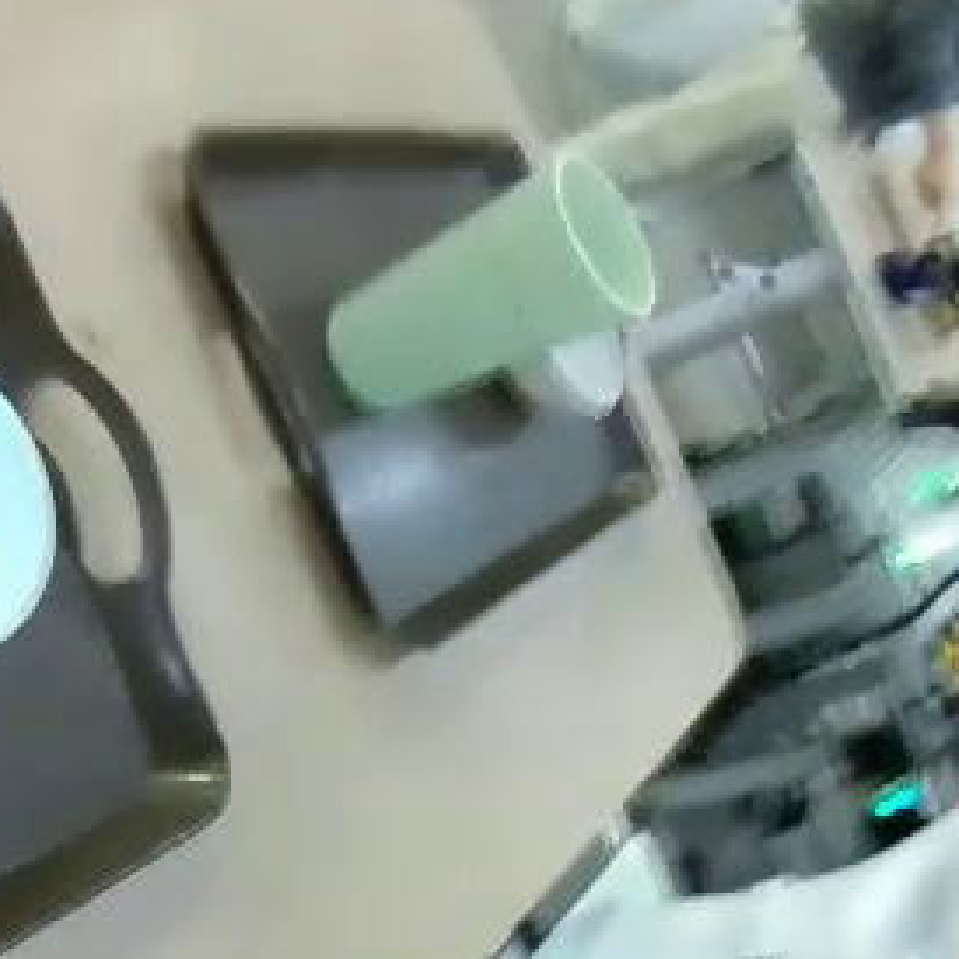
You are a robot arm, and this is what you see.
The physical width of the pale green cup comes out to 7.7 centimeters.
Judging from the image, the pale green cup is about 17.4 centimeters long.
